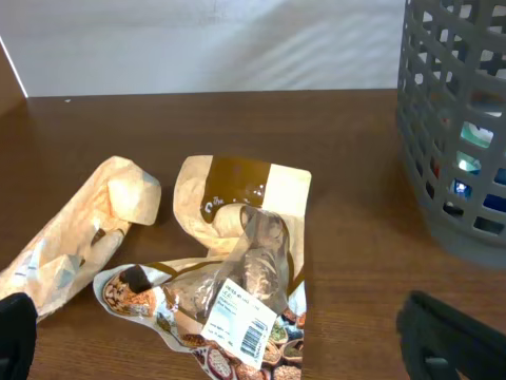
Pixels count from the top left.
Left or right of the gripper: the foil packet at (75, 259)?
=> For alignment with the foil packet at (75, 259), the direction of travel is left.
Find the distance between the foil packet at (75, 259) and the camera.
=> In camera coordinates, the foil packet at (75, 259) has a depth of 25 centimetres.
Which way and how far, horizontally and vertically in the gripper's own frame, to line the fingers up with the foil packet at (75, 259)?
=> In the gripper's own frame, pointing the fingers straight at the foil packet at (75, 259) calls for a shift of 11 centimetres left and 8 centimetres down.
